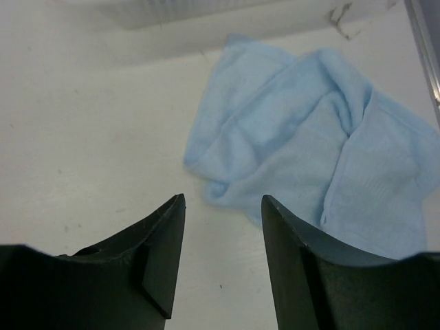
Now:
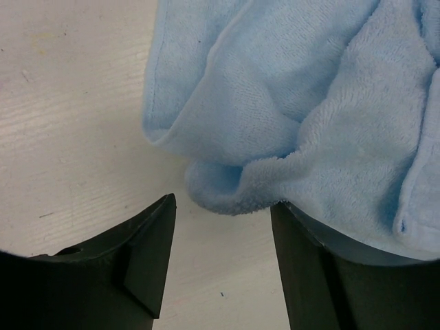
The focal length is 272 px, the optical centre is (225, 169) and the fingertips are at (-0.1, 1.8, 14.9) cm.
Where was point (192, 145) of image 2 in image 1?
[207, 171]
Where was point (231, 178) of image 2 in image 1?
[223, 189]
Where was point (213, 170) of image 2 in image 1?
[216, 185]
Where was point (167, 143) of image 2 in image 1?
[195, 169]
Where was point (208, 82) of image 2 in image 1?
[220, 140]
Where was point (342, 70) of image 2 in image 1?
[292, 138]
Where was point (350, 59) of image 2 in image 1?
[295, 133]
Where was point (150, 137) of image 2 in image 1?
[187, 165]
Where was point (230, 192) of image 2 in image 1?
[221, 196]
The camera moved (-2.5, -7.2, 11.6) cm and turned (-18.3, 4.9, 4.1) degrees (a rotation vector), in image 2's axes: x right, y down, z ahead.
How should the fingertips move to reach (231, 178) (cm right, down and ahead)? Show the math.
Same point in image 1: (223, 189)
Lens distortion: small
Corrected for the turn = (223, 189) rotated by (18.3, -4.9, -4.1) degrees = (197, 102)
Disparity in y = 102 − 178 = -76 px
Pixels from centre = 102 − 169 = -67 px
Depth = (focal length × move down − pixels from centre × move ahead) / disparity = (272 × (-7.2) − (-67) × 11.6) / (-76) = (-1958.4 − (-777.2)) / (-76) = -1181.2 / (-76) = 15.5 cm
Right of the camera = (x − centre x) × depth / focal length = (231 − 225) × 15.5 / 272 = 0.3 cm
Down from the camera = (y − centre y) × depth / focal length = (178 − 169) × 15.5 / 272 = 0.5 cm
Offset = (right, down, depth) − fingertips = (0.3, 0.5, 15.5) − (-0.1, 1.8, 14.9) = (0.4, -1.3, 0.6) cm
Would closing now pinch that exact spot? maybe
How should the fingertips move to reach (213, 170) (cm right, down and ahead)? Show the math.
Same point in image 1: (216, 185)
Lens distortion: small
Corrected for the turn = (216, 185) rotated by (18.3, -4.9, -4.1) degrees = (190, 98)
Disparity in y = 98 − 170 = -72 px
Pixels from centre = 98 − 169 = -71 px
Depth = (focal length × move down − pixels from centre × move ahead) / disparity = (272 × (-7.2) − (-71) × 11.6) / (-72) = (-1958.4 − (-823.6)) / (-72) = -1134.8 / (-72) = 15.8 cm
Right of the camera = (x − centre x) × depth / focal length = (213 − 225) × 15.8 / 272 = -0.7 cm
Down from the camera = (y − centre y) × depth / focal length = (170 − 169) × 15.8 / 272 = 0.1 cm
Offset = (right, down, depth) − fingertips = (-0.7, 0.1, 15.8) − (-0.1, 1.8, 14.9) = (-0.6, -1.7, 0.9) cm
Would closing now pinch that exact spot? no
